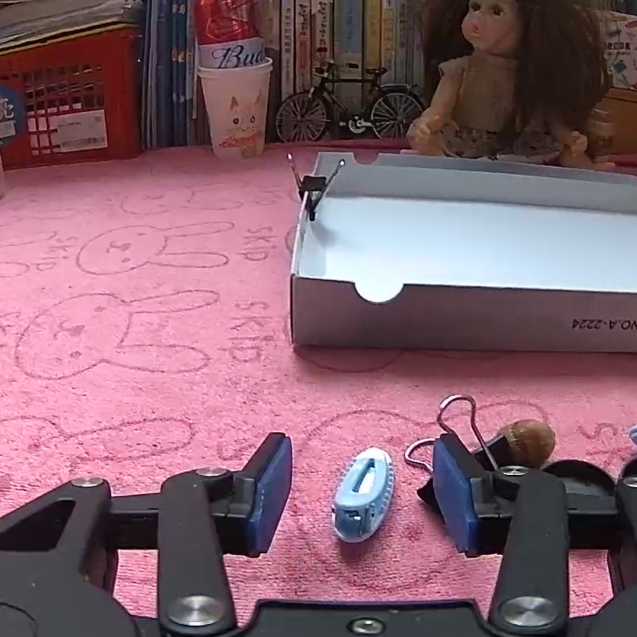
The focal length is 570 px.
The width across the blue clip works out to 1.8 cm.
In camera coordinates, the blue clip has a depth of 16.1 cm.
